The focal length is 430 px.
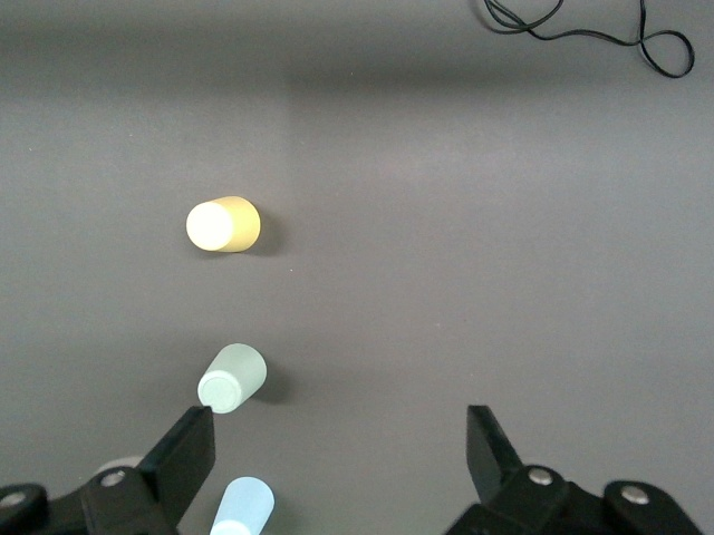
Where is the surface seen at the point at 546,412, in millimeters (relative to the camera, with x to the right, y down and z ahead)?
(265, 205, 612)

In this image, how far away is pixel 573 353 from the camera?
1.967 ft

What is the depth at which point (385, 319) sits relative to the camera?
60.1 centimetres

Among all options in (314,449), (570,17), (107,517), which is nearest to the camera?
(107,517)

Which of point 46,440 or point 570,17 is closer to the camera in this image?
point 570,17

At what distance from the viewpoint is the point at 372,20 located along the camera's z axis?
0.549m

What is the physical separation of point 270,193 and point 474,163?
0.275 metres

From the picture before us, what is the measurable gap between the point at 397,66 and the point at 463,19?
0.330 feet

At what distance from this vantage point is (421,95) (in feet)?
1.837

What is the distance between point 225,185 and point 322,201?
13.3cm

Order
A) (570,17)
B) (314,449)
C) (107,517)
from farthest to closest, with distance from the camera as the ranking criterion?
1. (314,449)
2. (570,17)
3. (107,517)

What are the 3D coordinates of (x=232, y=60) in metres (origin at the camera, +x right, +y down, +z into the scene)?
(-0.167, -0.273, 0.561)

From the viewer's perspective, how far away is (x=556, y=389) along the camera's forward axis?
0.607 meters

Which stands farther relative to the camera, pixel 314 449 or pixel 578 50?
pixel 314 449

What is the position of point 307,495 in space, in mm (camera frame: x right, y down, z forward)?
(-78, 338, 640)

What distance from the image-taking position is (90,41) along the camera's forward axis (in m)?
0.563

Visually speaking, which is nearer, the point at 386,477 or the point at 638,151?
the point at 638,151

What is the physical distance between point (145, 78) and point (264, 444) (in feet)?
1.753

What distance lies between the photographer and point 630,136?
0.559m

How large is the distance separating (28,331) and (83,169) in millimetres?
250

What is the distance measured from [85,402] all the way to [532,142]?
0.732 metres

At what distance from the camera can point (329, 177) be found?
57.7cm

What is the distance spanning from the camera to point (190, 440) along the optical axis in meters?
0.131
